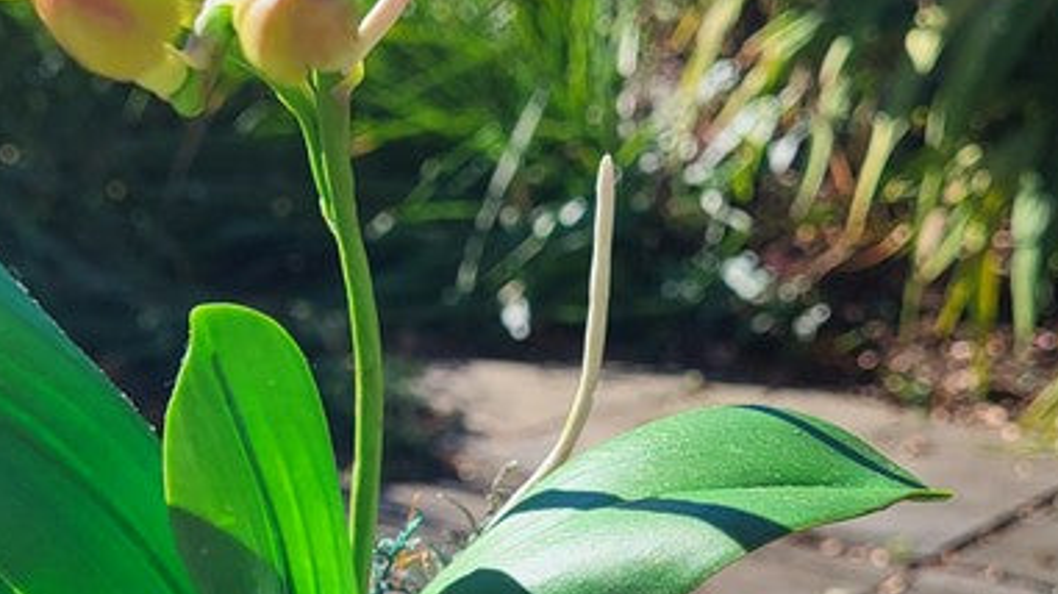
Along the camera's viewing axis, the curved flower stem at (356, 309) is 53 cm out.
